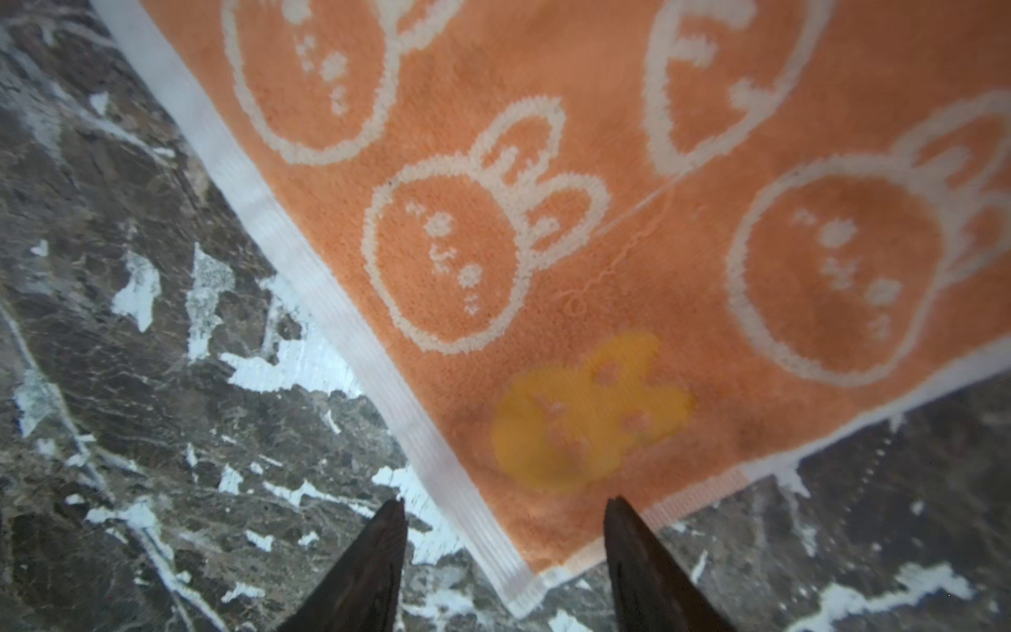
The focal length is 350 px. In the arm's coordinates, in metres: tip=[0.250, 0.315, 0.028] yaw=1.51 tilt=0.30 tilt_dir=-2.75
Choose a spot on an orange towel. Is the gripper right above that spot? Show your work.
Orange towel: pixel (637, 235)
Going straight down, the gripper lands at: (507, 477)
Offset right in the image: about 0.035 m
Offset up in the image: about 0.069 m
Image right, in the arm's axes = (cos(yaw), sin(yaw)) = (cos(1.51), sin(1.51)) = (0.061, 0.998)
Image up, in the arm's axes = (-sin(yaw), cos(yaw)) = (-0.998, 0.061)
Move = offset right * image right + offset up * image up = 0.035 * (0.061, 0.998) + 0.069 * (-0.998, 0.061) = (-0.067, 0.039) m
New position = tip + move = (0.250, 0.315) + (-0.067, 0.039) = (0.183, 0.354) m
Distance to move = sqrt((-0.067)^2 + 0.039^2) = 0.078 m
Lined up (within 0.02 m)? 0.078 >= 0.02, so no
